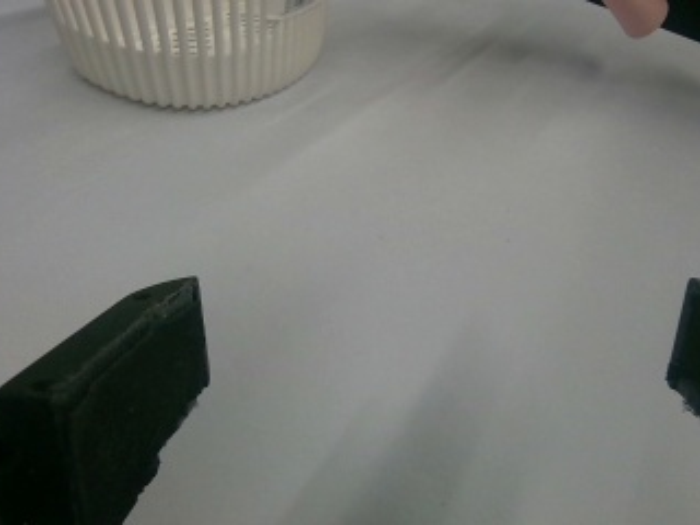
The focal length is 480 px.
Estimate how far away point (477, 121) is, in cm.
30.0
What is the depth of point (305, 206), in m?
0.219
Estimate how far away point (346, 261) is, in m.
0.202
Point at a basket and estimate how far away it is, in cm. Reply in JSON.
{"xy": [178, 53], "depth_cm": 22.0}
